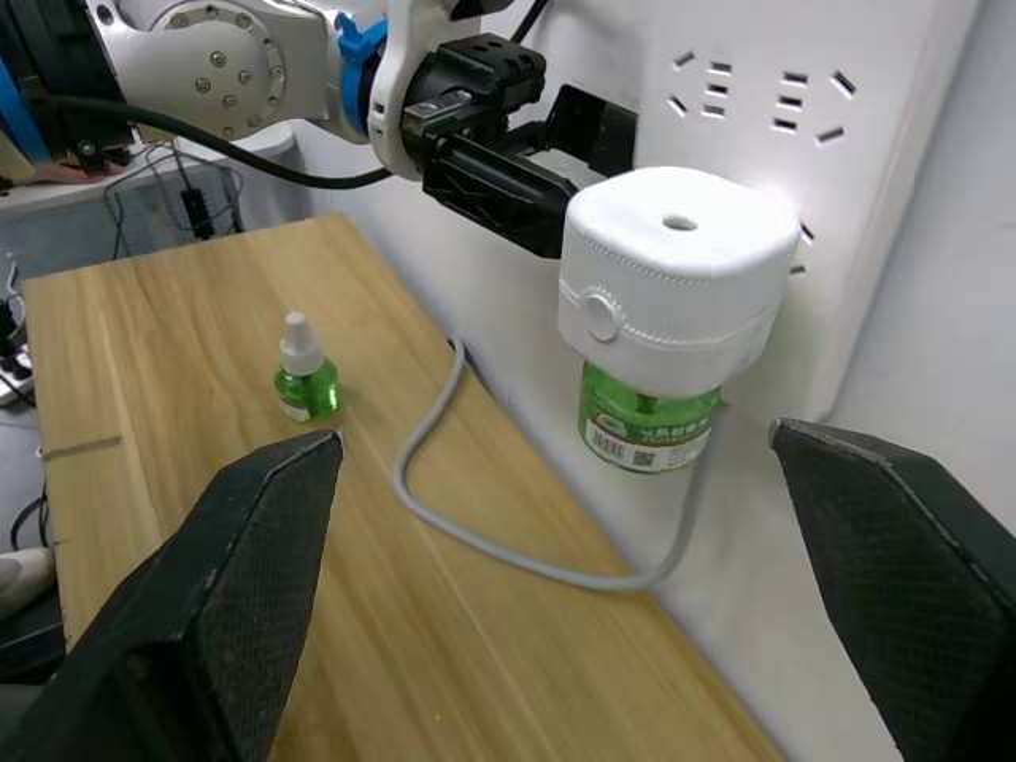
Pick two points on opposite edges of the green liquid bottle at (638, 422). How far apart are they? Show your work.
Real span ~ 4.5 cm
Opposite edges: (579, 411), (707, 436)
Apparent span = sqrt((707 - 579)**2 + (436 - 411)**2) = 130 px
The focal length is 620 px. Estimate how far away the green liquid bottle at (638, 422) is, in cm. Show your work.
Distance = focal length * real span / apparent span = 620 * 4.5 / 130 = 21.5 cm
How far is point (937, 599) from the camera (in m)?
0.066
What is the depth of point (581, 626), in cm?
34.1
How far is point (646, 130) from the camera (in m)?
0.214
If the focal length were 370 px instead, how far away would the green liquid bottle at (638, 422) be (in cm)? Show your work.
Distance = focal length * real span / apparent span = 370 * 4.5 / 130 = 12.8 cm
